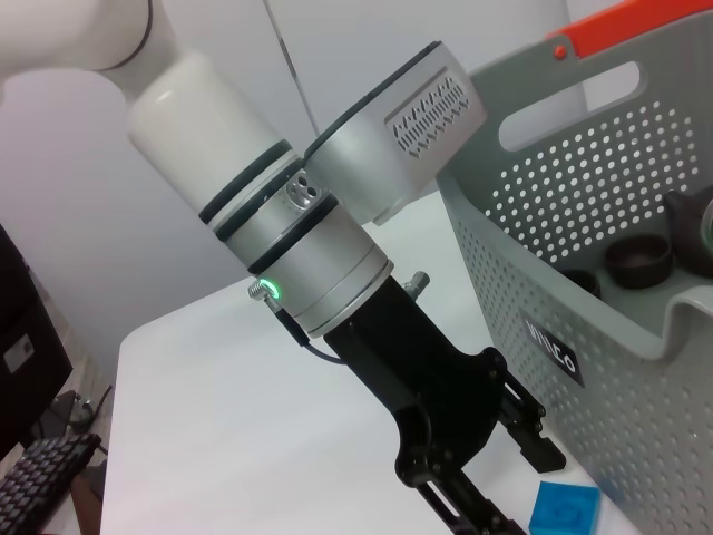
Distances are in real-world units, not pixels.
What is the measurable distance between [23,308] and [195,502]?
52.5 centimetres

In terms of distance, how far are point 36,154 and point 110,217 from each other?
0.10m

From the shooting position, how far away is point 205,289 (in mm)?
875

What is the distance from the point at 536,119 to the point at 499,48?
3.97 inches

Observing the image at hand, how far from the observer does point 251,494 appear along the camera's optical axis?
0.46 m

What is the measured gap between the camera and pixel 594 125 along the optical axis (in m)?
0.47

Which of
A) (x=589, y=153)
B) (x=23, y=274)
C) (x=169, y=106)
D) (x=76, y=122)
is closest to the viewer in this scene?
(x=169, y=106)

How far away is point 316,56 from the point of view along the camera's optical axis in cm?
75.4

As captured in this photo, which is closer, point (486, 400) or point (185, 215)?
point (486, 400)

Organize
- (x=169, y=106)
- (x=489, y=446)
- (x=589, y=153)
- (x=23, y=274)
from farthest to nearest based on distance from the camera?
(x=23, y=274) > (x=589, y=153) > (x=489, y=446) > (x=169, y=106)

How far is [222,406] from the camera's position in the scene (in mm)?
555

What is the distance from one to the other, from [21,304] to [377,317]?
2.341 ft

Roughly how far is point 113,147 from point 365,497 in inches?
20.73

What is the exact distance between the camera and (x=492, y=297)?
398mm

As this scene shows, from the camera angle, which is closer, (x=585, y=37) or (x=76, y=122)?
(x=585, y=37)

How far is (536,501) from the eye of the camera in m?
0.36

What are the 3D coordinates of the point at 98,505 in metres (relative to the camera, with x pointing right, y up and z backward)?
(-0.364, -0.324, -0.935)

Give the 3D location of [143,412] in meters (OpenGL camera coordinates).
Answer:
(-0.191, -0.124, -0.589)

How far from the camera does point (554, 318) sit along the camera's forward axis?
29.8cm

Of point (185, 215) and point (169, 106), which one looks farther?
point (185, 215)

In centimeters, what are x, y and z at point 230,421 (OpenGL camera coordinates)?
(-10.5, -12.0, -53.3)

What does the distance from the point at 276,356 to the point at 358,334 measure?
29.4cm

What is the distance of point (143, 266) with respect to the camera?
0.84 meters
